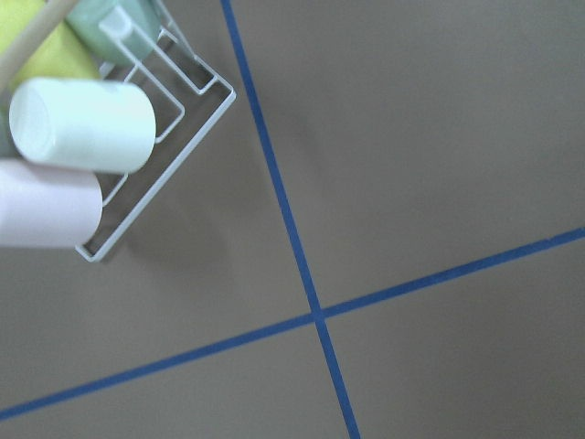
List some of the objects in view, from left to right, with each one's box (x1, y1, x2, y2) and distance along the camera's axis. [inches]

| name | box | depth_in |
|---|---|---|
| white cup | [9, 78, 155, 174] | 10.8 |
| white dish rack | [76, 0, 236, 262] | 18.0 |

